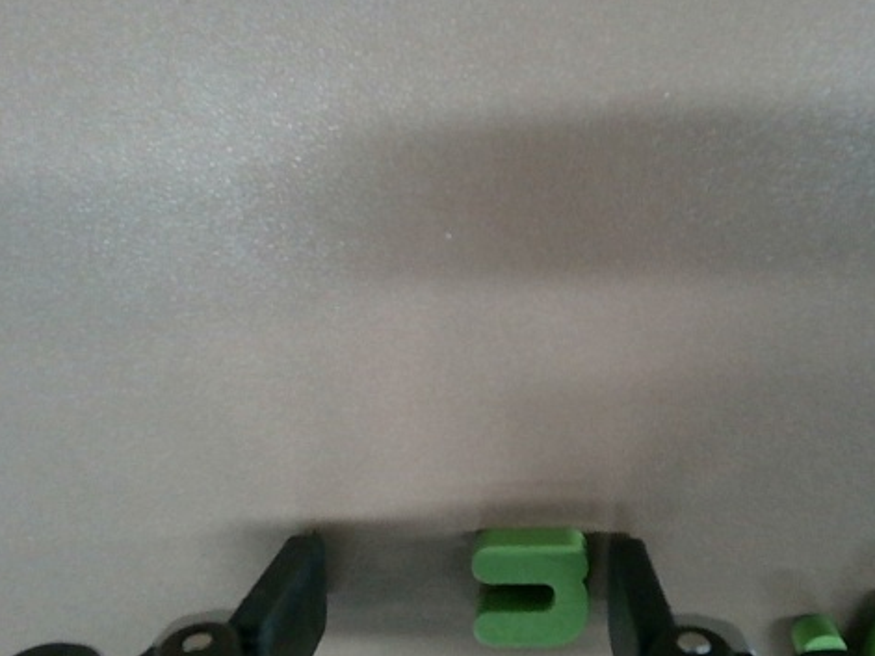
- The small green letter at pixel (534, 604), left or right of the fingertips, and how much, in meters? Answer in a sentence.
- Taken left-right from the claw, the small green letter at pixel (534, 604) is located 0.016 meters to the right.
